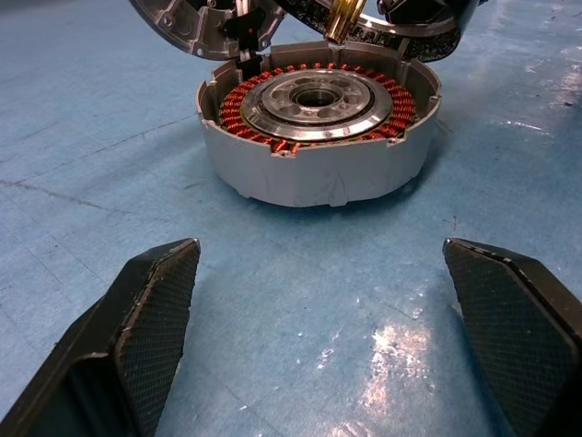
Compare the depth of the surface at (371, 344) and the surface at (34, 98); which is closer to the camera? The surface at (371, 344)
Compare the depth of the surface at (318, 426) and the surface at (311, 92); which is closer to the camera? The surface at (318, 426)
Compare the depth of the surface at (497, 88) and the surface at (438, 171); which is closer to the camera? The surface at (438, 171)
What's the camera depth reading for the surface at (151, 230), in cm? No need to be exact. About 13 centimeters
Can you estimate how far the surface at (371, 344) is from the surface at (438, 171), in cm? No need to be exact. About 8 centimeters
